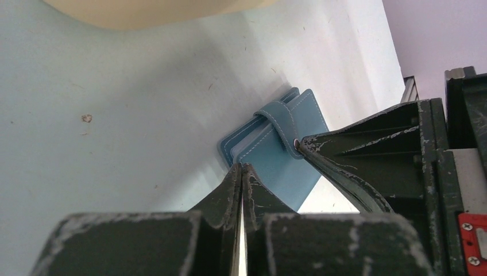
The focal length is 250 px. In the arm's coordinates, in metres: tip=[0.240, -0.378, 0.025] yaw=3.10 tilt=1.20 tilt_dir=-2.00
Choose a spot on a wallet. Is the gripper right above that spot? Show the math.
Wallet: pixel (288, 120)
Spot straight below the gripper: (223, 169)
Gap right in the image ≈ 0.039 m
Gap up in the image ≈ 0.034 m
Image right, in the arm's axes = (cos(yaw), sin(yaw)) = (cos(3.10), sin(3.10)) = (-0.999, 0.042)
Image up, in the arm's axes = (-sin(yaw), cos(yaw)) = (-0.042, -0.999)
Move = gap right × image right + gap up × image up = 0.039 × (-0.999, 0.042) + 0.034 × (-0.042, -0.999) = (-0.040, -0.032) m
Target = tip + move = (0.240, -0.378) + (-0.040, -0.032) = (0.200, -0.410) m
Length of the move = √((-0.040)² + (-0.032)²) = 0.051 m
Lined up (within 0.02 m)? 0.051 ≥ 0.02, so no
